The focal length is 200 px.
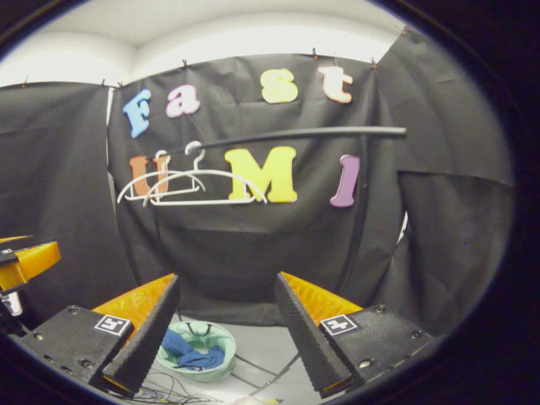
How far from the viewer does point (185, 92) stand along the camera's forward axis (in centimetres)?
84.7

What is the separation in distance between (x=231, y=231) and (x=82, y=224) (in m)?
0.980

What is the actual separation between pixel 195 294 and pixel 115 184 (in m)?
0.986

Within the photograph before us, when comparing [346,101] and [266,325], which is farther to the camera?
[266,325]

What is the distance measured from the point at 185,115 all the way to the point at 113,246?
1072 mm

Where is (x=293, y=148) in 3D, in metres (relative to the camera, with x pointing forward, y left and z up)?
(0.905, -0.126, 0.295)

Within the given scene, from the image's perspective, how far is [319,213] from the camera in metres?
0.953

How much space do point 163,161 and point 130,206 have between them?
0.387m

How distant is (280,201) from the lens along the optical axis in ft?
3.088

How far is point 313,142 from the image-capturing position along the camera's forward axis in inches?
35.33

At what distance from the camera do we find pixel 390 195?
0.907 meters

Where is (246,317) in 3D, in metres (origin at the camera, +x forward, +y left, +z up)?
(1.109, 0.112, -0.911)

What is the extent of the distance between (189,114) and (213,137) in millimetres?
220

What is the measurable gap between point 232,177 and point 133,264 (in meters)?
0.987

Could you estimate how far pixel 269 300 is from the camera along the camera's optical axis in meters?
1.150

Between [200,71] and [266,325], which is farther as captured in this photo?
[266,325]

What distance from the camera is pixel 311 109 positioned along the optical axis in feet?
2.912

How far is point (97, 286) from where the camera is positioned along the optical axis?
750 millimetres

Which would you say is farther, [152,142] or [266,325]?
[266,325]

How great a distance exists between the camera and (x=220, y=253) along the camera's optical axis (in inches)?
38.97

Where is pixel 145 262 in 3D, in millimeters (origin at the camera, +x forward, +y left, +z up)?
(1019, 810, -465)
